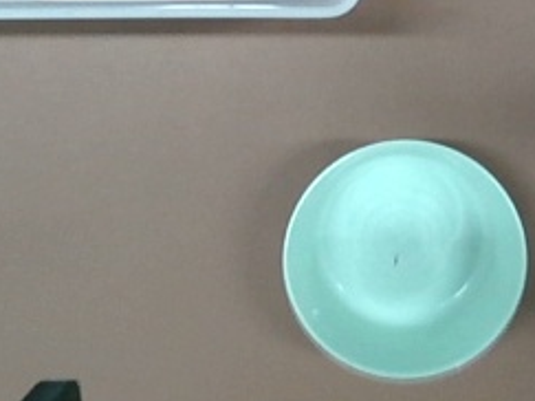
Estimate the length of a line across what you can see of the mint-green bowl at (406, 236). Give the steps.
Real size ≈ 12.2 cm
Edge pixels: (285, 261), (525, 261)
Apparent size = 525 − 285 = 240 px
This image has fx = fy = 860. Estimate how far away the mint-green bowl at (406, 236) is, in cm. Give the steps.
Depth = focal length × real size / apparent size = 860 × 12.2 / 240 = 43.7 cm
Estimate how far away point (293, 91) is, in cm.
45.3
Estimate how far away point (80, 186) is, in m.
0.457
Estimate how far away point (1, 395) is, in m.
0.467
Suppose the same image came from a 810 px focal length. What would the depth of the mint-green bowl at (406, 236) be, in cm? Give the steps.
Depth = focal length × real size / apparent size = 810 × 12.2 / 240 = 41.2 cm
